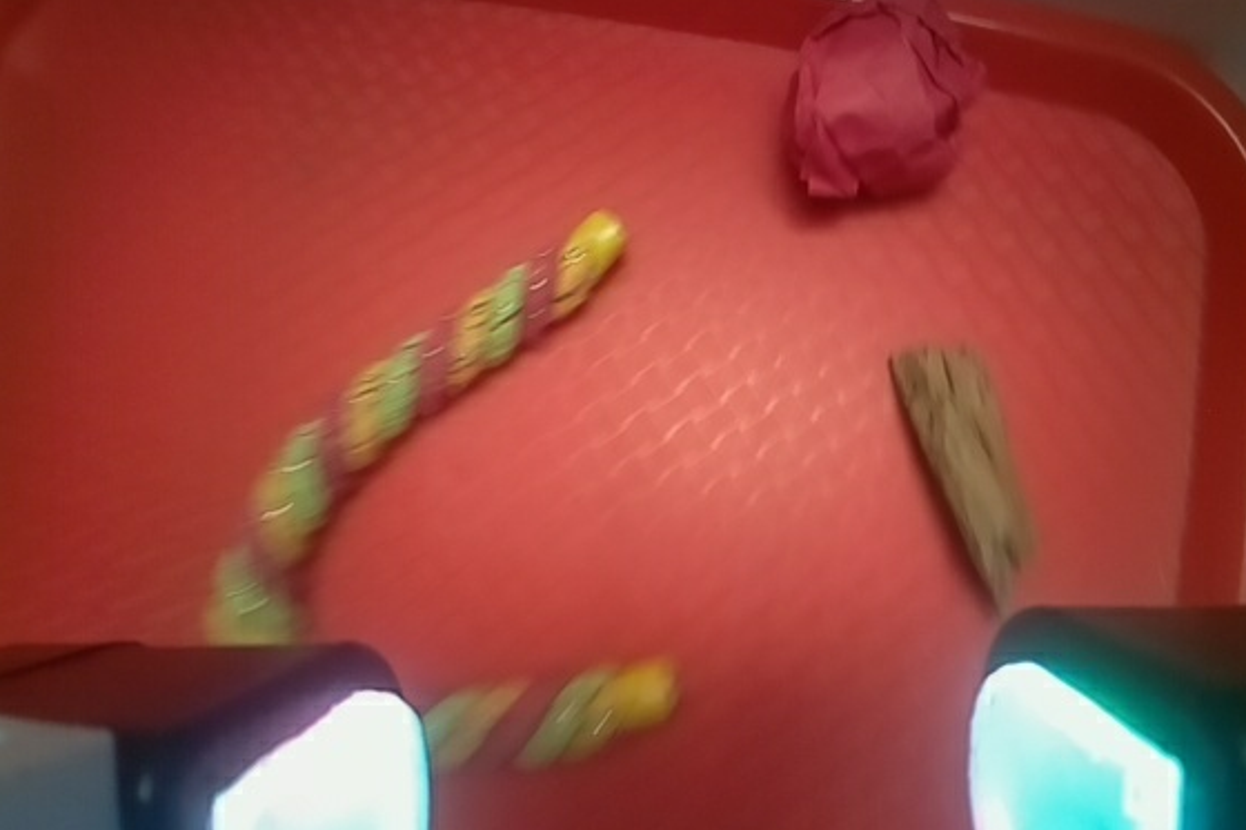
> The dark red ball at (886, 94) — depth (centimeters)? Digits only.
16.7
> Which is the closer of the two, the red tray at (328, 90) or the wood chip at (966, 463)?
wood chip
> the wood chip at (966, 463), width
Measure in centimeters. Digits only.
2.0
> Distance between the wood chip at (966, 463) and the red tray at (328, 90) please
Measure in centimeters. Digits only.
20.1
